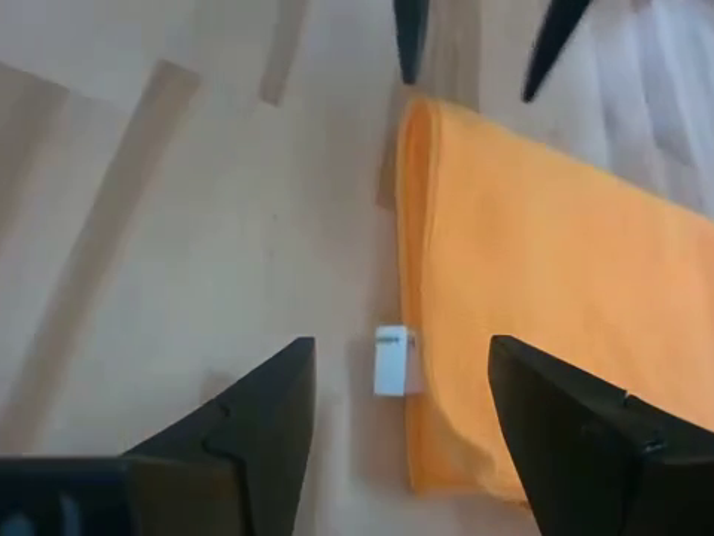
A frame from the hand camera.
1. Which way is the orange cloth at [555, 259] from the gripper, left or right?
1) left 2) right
2)
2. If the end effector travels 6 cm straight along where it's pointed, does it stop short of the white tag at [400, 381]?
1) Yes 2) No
2)
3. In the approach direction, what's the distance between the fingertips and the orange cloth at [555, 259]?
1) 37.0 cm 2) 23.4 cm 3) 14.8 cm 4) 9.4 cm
4)
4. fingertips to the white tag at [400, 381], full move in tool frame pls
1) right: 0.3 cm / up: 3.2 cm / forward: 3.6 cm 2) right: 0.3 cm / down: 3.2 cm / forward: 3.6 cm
2)
